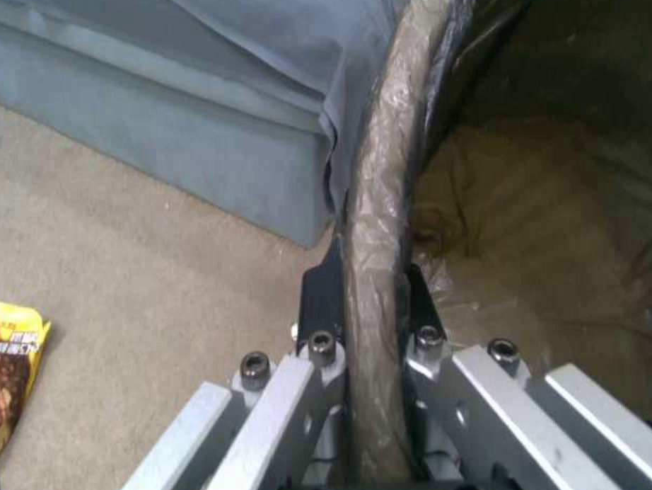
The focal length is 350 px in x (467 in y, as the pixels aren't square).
The nearer to the camera, of pixel (135,411) and pixel (325,103), is pixel (325,103).
The estimated depth of pixel (24,73) from the camera is 26 inches.
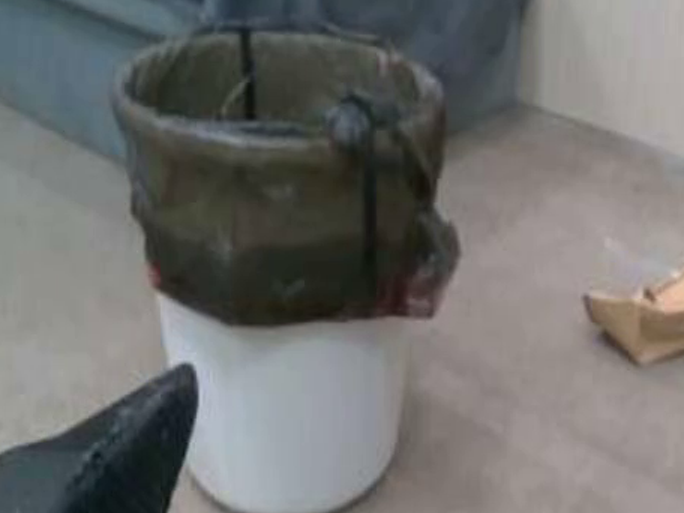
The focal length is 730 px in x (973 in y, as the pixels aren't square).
The nearer to the camera, of pixel (495,425) and pixel (255,251), is pixel (255,251).
The estimated depth of pixel (74,192) from the camera is 46 inches.
